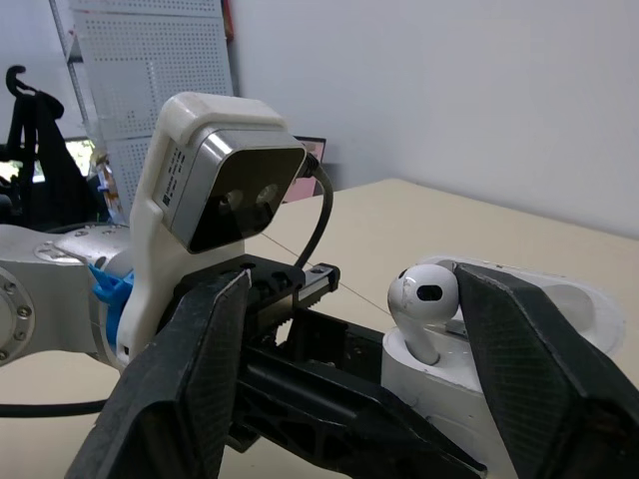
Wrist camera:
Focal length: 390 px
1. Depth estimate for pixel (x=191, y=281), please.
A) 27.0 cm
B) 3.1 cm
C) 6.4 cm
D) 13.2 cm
D
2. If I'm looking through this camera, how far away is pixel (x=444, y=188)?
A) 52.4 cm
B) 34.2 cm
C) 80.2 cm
C
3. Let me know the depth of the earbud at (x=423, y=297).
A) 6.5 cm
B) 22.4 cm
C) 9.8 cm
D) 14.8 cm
C
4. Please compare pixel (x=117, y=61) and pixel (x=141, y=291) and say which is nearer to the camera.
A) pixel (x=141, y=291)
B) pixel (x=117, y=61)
A
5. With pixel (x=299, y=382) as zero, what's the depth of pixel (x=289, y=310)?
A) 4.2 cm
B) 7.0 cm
A
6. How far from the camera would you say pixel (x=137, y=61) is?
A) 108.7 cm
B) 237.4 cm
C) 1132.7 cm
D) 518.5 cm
A
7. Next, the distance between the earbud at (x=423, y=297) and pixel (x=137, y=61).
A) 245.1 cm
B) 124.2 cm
B
